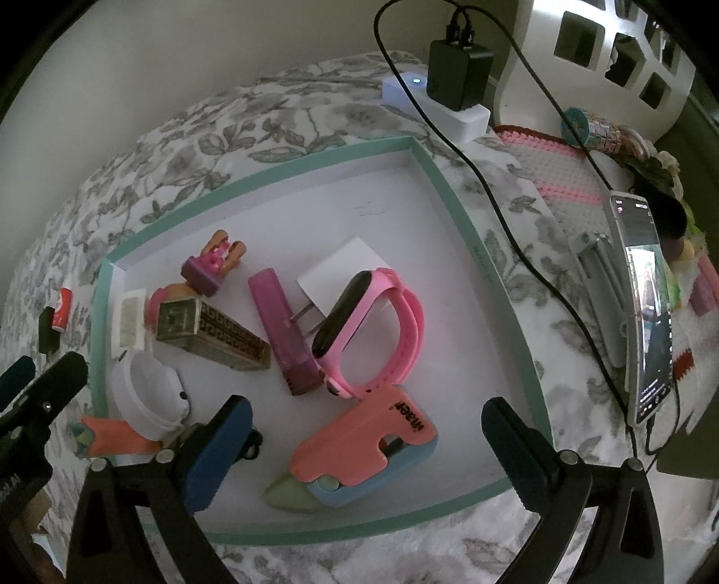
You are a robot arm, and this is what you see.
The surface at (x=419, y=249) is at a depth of 17.2 cm.
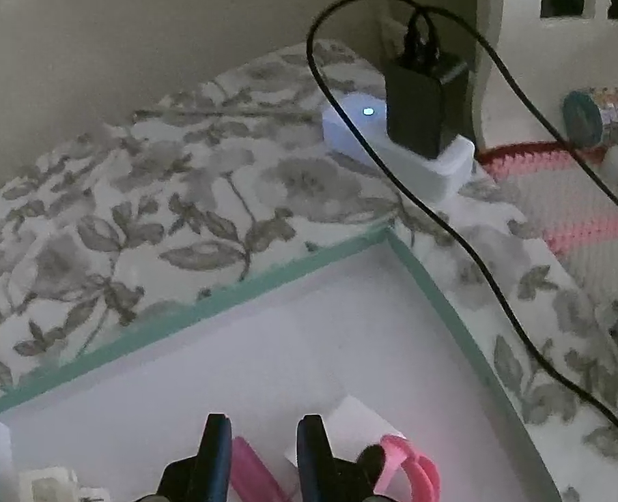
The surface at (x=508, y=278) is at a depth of 24.3 cm.
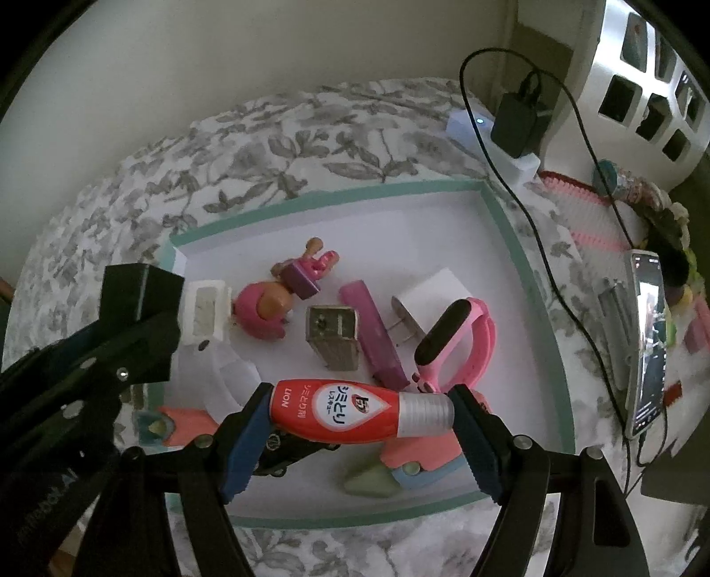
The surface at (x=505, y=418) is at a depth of 16.1 cm.
